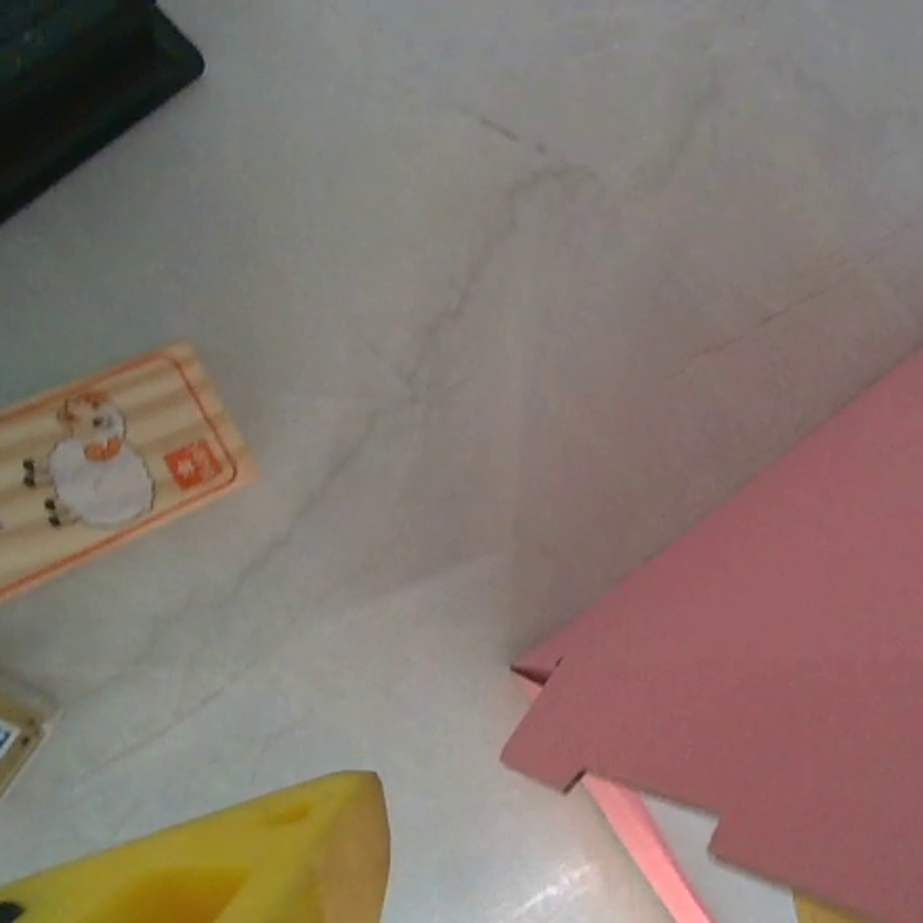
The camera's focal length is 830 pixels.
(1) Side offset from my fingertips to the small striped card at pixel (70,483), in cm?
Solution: Left 8.9 centimeters.
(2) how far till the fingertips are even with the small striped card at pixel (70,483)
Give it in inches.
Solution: Around 2.4 inches.
